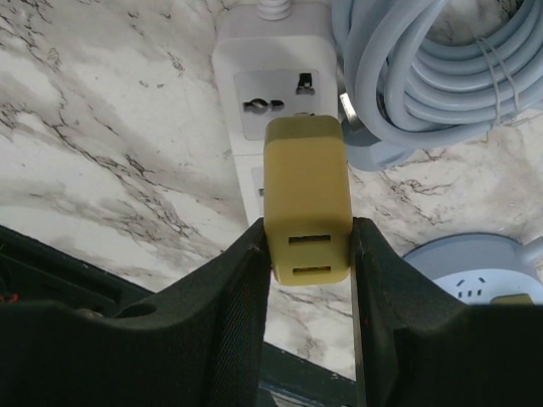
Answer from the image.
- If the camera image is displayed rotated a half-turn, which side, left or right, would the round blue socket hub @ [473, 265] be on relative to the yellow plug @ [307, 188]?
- Left
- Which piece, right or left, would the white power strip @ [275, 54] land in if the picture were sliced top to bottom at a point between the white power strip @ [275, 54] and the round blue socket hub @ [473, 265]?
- Left
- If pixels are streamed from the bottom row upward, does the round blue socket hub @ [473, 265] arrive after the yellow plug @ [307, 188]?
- No
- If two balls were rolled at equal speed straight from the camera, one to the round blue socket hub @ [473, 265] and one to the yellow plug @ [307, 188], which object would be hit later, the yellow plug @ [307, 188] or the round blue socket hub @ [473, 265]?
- The round blue socket hub
